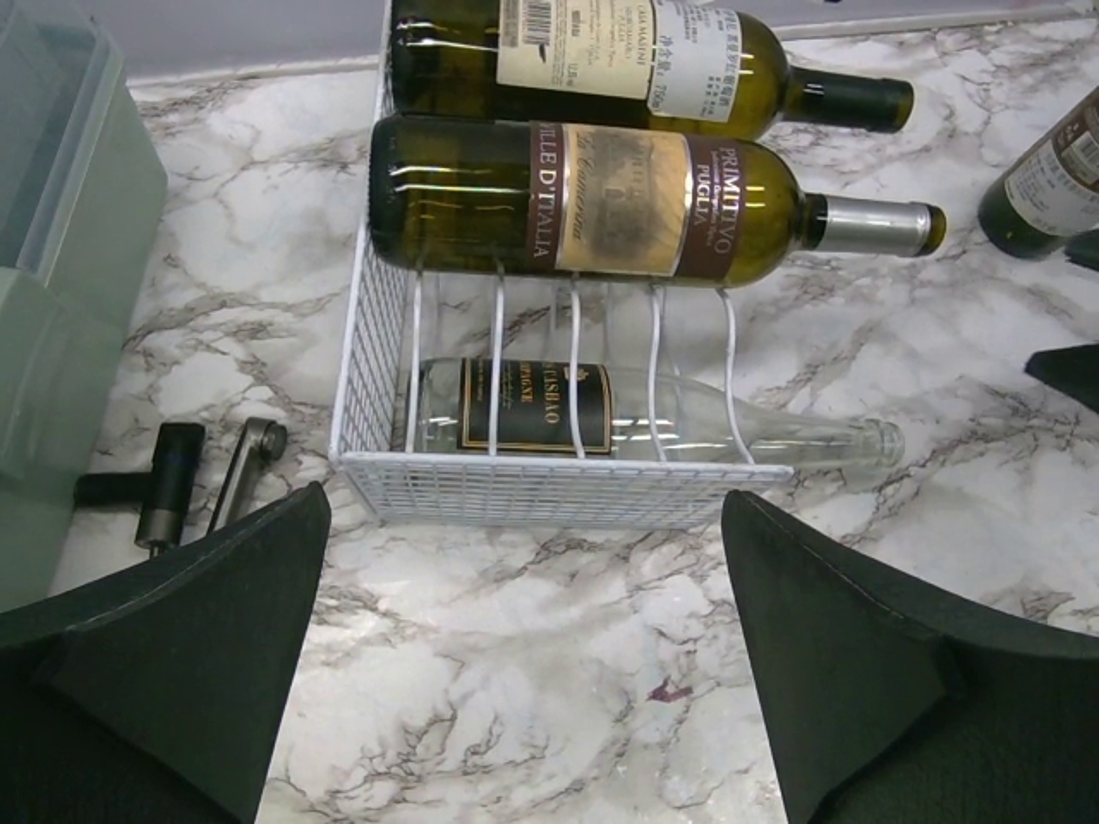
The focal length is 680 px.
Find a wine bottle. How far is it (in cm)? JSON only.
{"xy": [517, 198], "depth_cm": 30.0}
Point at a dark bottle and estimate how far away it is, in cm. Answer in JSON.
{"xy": [1043, 201], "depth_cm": 48.3}
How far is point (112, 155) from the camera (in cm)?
38.5
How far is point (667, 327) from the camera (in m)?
0.482
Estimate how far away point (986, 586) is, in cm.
44.3
